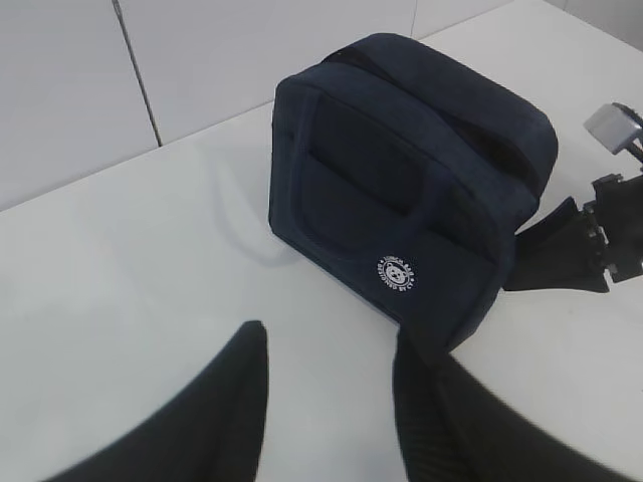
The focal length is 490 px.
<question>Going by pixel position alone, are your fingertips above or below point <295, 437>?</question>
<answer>Above</answer>
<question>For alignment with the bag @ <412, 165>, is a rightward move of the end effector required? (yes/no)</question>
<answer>Yes</answer>
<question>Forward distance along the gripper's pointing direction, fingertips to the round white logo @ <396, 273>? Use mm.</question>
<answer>270 millimeters</answer>
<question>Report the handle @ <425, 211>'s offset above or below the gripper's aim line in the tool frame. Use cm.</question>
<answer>Down 4.0 centimeters</answer>
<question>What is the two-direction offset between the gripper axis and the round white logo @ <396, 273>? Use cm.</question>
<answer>Right 5.8 centimeters; down 10.9 centimeters</answer>
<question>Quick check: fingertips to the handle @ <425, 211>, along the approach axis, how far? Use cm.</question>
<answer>23.0 centimeters</answer>
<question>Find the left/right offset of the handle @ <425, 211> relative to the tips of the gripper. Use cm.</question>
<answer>Right 6.9 centimeters</answer>
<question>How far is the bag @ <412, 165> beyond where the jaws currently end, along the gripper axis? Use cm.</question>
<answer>22.7 centimeters</answer>
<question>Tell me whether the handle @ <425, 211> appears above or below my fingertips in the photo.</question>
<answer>Above</answer>
